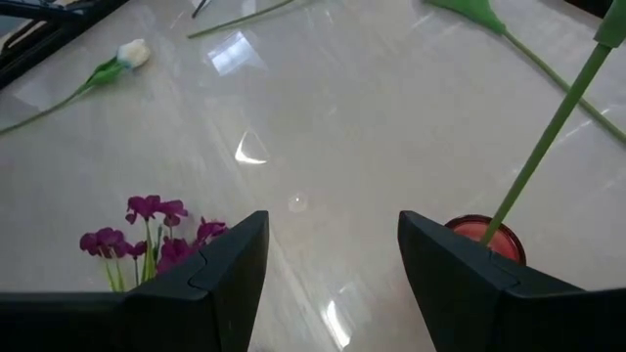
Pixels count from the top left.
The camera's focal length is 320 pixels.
the thin stem located at (601, 52) ahead of fingertips along the gripper's axis (inches): 0.5
tool-frame up/down offset to the thin stem located at (601, 52) (inches; positive means down): -2.2
the thin stem located at (601, 52) left/right from fingers (inches; positive means right): 3.3
